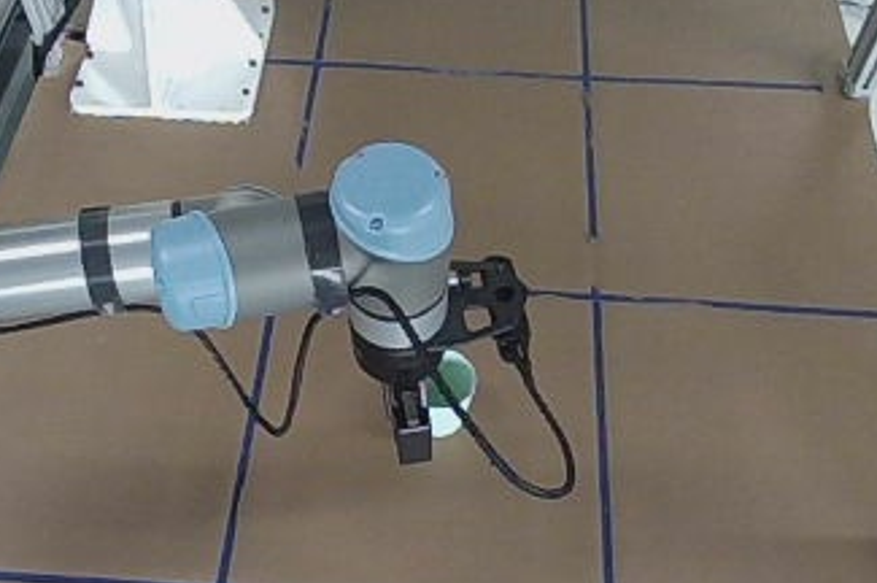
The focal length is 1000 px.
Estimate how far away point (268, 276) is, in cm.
62.5
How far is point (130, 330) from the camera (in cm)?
120.7
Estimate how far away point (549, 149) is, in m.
1.379
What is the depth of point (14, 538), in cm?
105.6
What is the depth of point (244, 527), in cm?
106.1
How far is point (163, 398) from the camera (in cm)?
115.3
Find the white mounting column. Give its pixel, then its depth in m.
(160, 33), 1.359 m
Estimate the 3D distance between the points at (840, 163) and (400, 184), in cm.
97.0
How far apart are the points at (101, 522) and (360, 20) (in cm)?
86.4
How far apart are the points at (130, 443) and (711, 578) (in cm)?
64.3
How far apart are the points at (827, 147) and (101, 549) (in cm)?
108.2
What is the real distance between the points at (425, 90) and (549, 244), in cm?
32.8
